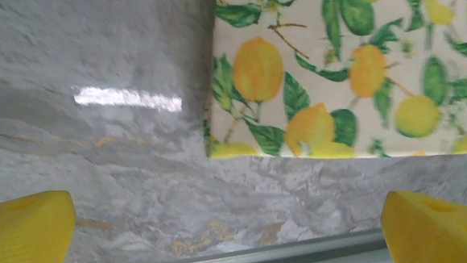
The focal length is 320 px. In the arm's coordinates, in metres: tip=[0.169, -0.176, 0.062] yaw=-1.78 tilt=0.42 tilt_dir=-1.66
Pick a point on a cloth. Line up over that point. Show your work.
Cloth: at (345, 41)
Going straight down, the gripper lands at: (178, 129)
Error right in the picture ≈ 0.075 m
Error up in the picture ≈ 0.033 m
Picture right, in the arm's axes = (cos(yaw), sin(yaw)) = (cos(-1.78), sin(-1.78)) = (-0.208, -0.978)
Picture up, in the arm's axes = (-sin(yaw), cos(yaw)) = (0.978, -0.208)
Move = error right * picture right + error up * picture up = 0.075 * (-0.208, -0.978) + 0.033 * (0.978, -0.208) = (0.017, -0.080) m
Goal = tip + move = (0.169, -0.176) + (0.017, -0.080) = (0.186, -0.256) m
Distance to move = sqrt(0.017^2 + (-0.080)^2) = 0.082 m
Lined up before moving (within 0.02 m)? 0.082 >= 0.02, so no
